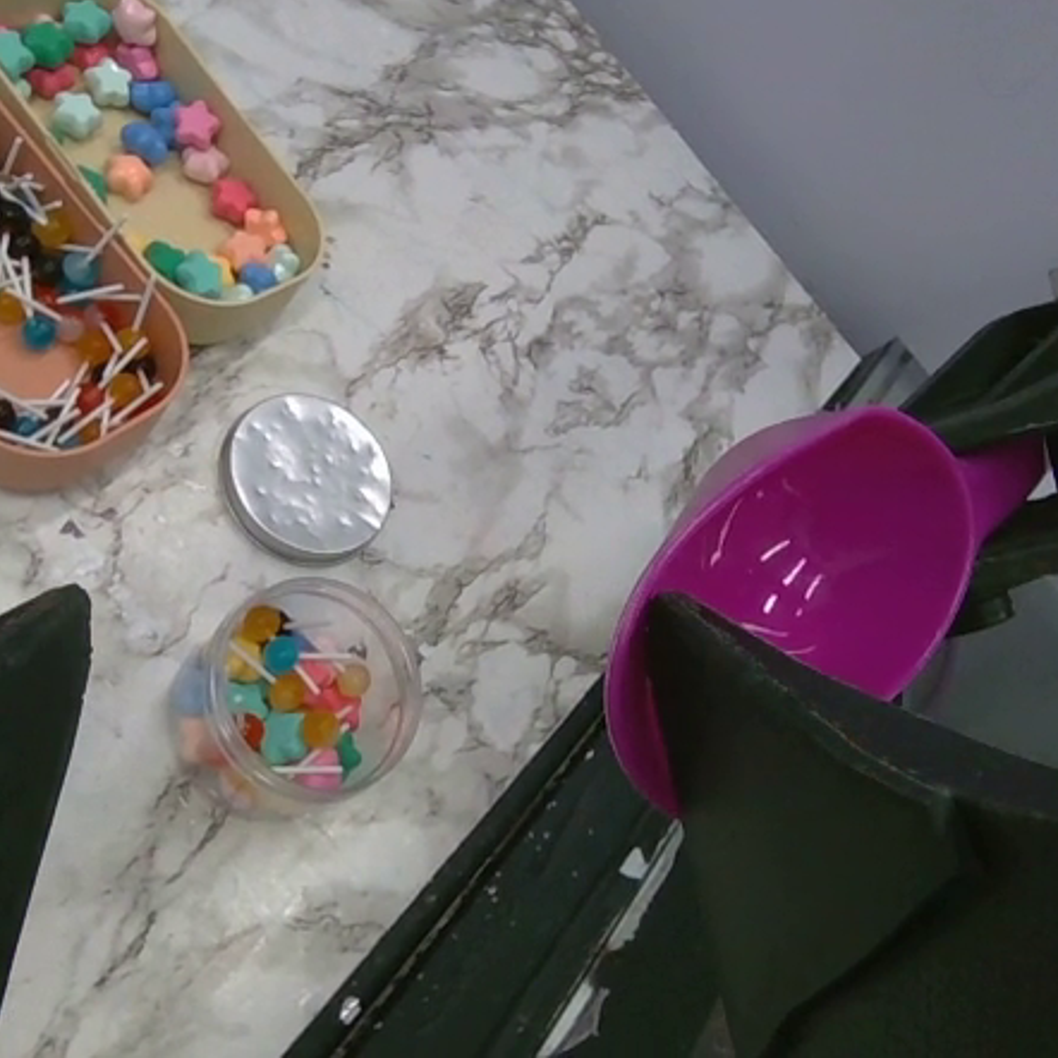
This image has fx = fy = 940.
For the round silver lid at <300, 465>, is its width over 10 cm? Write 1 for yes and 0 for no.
0
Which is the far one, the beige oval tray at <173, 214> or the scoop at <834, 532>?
The beige oval tray
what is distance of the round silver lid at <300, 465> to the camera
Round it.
44 cm
